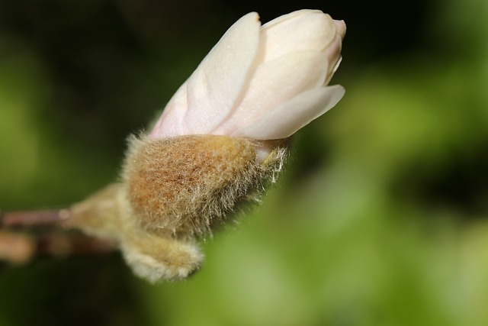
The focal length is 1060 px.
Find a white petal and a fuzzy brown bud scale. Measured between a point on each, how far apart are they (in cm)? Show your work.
White petal: pixel (222, 75), depth ≈ 12.2 cm
Fuzzy brown bud scale: pixel (177, 198), depth ≈ 13.1 cm
Difference in the image plane ≈ 1.5 cm
Depth difference = 13.1 - 12.2 = 0.9 cm
Straight-line distance = √(difference in the image plane² + depth difference²) = √(1.5² + 0.9²) = 1.7 cm
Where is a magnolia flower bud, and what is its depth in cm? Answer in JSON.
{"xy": [218, 140], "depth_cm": 12.4}
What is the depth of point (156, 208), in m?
0.134
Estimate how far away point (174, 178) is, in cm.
12.9
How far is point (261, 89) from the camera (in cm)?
12.0
